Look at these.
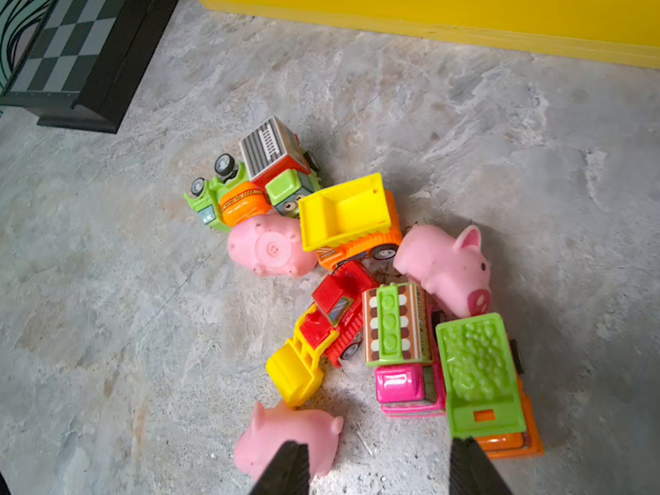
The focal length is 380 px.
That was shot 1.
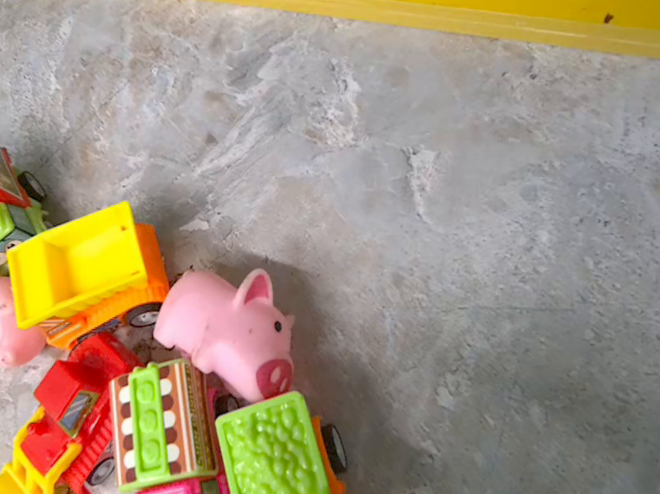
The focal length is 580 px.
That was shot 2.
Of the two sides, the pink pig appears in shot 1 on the right.
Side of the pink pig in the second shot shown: left.
